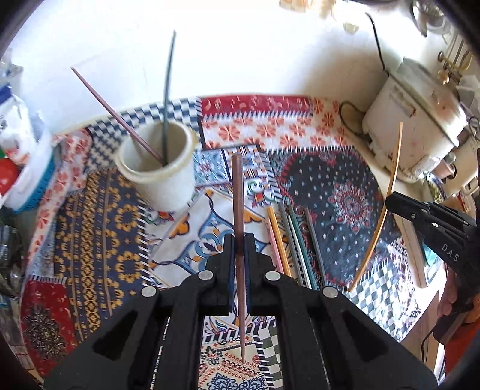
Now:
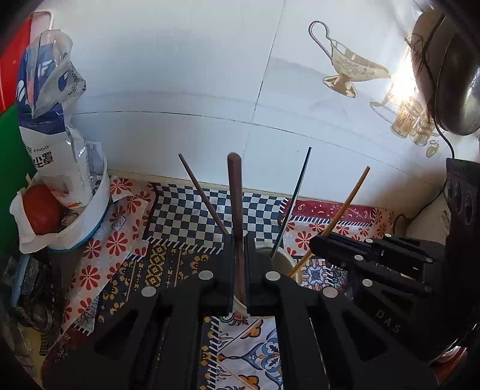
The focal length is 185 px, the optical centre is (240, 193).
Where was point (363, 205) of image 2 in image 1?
[293, 94]
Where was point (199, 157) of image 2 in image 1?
[112, 88]
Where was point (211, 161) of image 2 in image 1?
[122, 87]
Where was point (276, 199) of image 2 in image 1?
[189, 102]
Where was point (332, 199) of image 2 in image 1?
[252, 91]
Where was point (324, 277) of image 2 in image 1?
[258, 162]
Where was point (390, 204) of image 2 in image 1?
[328, 91]
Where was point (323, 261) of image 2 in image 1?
[254, 148]
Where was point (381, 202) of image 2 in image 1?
[314, 90]
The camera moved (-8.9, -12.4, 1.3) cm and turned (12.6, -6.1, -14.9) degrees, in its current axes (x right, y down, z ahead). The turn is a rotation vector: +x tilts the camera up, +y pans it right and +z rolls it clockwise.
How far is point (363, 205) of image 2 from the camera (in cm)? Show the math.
Match in image 1: (293, 94)
Lens distortion: too large to triangulate
Depth by eye ≈ 36.4 cm
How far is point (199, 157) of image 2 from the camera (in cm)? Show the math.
Match in image 1: (112, 88)
Lens distortion: too large to triangulate
Depth by eye ≈ 27.8 cm
